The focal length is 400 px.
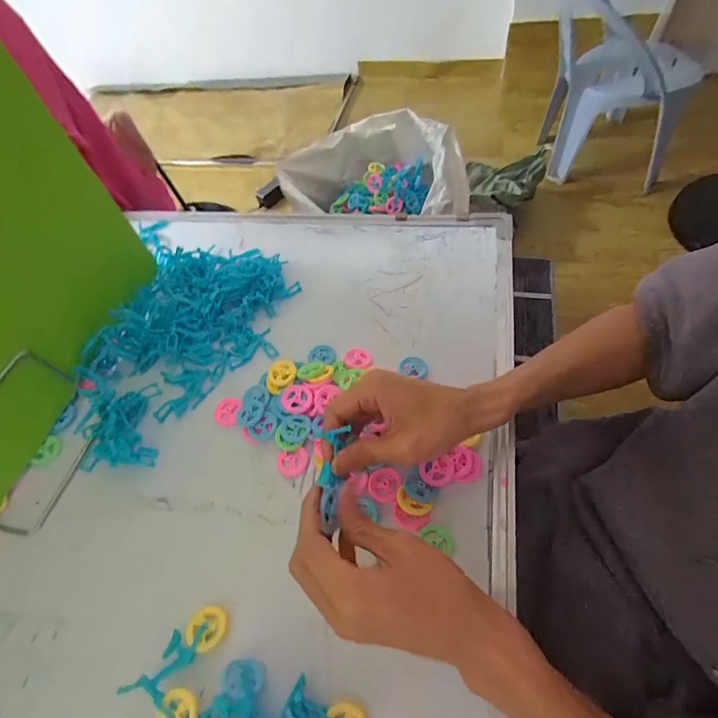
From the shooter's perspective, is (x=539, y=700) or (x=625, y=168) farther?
(x=625, y=168)

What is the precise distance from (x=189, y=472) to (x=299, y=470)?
111mm

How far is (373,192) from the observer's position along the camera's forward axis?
0.705 m

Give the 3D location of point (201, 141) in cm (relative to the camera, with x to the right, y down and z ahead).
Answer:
(-73.8, -101.8, 188.7)

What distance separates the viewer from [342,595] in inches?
8.67

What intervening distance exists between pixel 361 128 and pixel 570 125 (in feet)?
2.556

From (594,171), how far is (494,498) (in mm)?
1402

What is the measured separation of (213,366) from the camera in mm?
451

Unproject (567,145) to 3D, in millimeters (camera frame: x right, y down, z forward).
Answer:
(630, -647, 1220)

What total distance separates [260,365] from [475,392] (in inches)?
9.44

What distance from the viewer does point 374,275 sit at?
0.507 m

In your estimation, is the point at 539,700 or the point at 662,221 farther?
the point at 662,221

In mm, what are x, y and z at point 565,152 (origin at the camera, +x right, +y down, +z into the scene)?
(632, -632, 1237)

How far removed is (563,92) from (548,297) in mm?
721

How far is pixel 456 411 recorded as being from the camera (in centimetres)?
29.1

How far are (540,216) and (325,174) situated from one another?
72.1cm

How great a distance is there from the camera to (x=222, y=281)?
0.485 metres

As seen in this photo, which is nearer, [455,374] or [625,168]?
[455,374]

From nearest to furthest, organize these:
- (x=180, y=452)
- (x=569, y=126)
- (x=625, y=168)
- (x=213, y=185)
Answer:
(x=180, y=452), (x=569, y=126), (x=625, y=168), (x=213, y=185)

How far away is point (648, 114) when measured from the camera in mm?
1352

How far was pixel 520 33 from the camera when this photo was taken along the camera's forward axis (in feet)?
4.930

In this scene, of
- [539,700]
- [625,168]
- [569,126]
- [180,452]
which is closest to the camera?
[539,700]

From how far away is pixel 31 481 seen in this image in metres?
0.401
